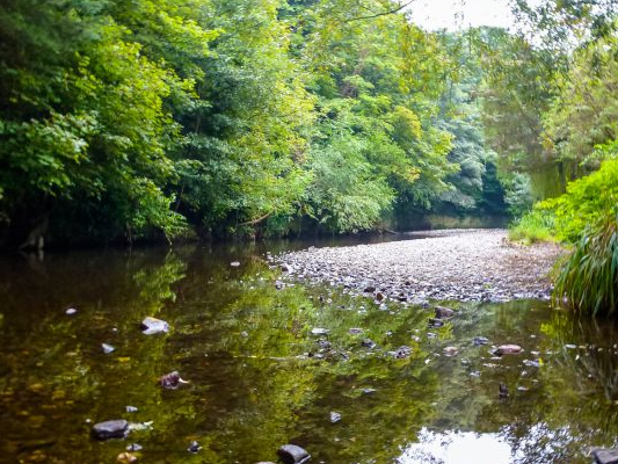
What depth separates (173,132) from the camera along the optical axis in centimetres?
1519

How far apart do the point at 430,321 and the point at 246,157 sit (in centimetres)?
1352

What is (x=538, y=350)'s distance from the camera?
4453 mm

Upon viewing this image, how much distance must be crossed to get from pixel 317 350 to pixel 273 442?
1.76m

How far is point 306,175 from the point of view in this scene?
22.5 metres

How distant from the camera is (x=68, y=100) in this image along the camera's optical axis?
12.0 metres

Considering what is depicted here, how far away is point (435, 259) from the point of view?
12.3 meters

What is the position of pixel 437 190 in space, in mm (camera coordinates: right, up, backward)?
(8202, 2649, -36744)

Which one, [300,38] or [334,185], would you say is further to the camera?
[334,185]

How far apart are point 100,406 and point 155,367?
791mm

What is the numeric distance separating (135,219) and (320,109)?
52.7 ft

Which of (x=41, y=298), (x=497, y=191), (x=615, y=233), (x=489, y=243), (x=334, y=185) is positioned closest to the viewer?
(x=615, y=233)

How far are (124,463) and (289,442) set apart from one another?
0.75m

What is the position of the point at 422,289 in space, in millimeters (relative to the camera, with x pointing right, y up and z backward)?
(1538, -773, -7852)

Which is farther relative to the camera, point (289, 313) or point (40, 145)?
point (40, 145)

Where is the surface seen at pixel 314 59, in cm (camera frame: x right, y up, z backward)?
(6, 193, -634)

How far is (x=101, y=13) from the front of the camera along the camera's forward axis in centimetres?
1381

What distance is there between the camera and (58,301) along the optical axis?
648cm

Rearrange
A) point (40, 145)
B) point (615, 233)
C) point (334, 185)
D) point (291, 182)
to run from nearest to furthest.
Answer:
point (615, 233), point (40, 145), point (291, 182), point (334, 185)

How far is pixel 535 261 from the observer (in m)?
11.3

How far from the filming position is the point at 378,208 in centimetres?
2751

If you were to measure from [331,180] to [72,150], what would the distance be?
16.1 m
